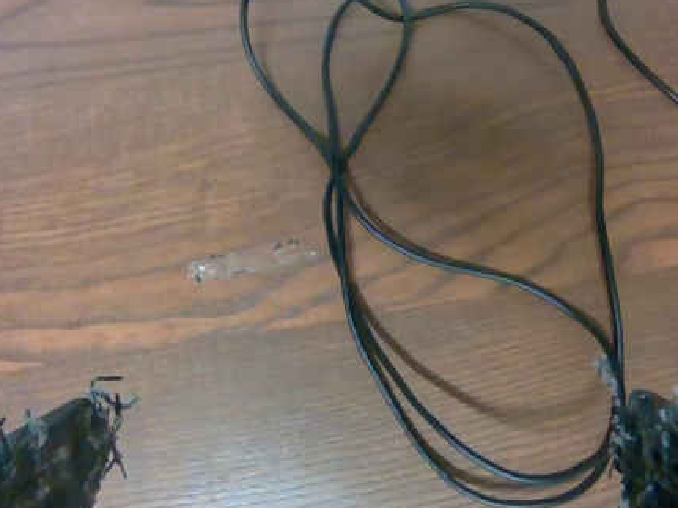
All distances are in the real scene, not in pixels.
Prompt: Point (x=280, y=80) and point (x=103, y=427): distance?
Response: 300mm

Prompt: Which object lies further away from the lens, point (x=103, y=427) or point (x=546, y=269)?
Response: Point (x=546, y=269)

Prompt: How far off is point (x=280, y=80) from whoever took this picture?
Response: 354mm

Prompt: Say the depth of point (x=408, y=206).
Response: 325mm

